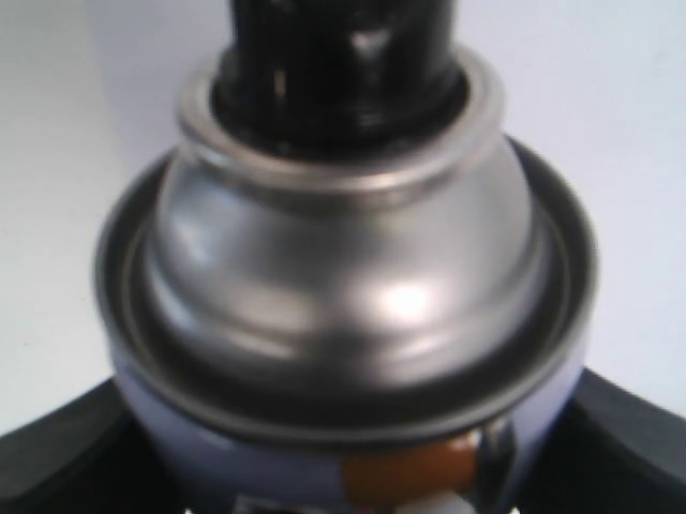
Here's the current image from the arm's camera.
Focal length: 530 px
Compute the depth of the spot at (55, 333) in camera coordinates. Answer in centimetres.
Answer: Close to 20 cm.
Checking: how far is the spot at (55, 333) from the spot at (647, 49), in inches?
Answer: Just about 9 in.
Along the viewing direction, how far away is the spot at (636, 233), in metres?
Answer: I'd say 0.19 m.
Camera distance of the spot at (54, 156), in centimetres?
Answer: The spot at (54, 156) sits about 19 cm away.
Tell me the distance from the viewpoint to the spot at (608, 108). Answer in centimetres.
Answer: Somewhere near 18 cm.
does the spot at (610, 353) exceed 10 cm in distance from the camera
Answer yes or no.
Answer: yes
